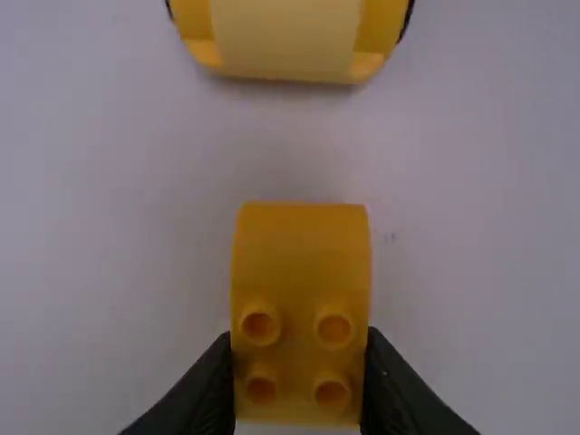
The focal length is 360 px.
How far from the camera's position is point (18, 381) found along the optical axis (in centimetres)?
12.0

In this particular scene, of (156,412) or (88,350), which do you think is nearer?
(156,412)

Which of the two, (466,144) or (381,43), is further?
(466,144)

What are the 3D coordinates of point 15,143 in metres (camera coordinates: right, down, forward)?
(-0.088, -0.024, 0.110)

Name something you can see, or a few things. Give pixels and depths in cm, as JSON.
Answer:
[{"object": "block", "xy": [301, 232], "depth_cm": 8.2}]

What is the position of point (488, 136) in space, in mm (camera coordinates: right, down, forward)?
(61, -27, 113)

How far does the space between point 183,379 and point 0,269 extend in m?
0.091

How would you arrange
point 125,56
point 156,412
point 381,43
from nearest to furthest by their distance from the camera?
point 156,412
point 381,43
point 125,56

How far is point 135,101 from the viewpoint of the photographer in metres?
0.109

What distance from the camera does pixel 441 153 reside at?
0.372 ft

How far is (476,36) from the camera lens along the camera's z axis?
10.9cm

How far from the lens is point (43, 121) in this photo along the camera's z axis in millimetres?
109

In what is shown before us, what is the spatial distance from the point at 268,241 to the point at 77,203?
72 mm

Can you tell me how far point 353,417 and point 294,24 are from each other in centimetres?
9.1

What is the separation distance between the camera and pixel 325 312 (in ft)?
0.246

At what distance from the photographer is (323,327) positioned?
0.077 m

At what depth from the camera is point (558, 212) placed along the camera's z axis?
0.117 meters

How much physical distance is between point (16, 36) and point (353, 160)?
0.357 feet
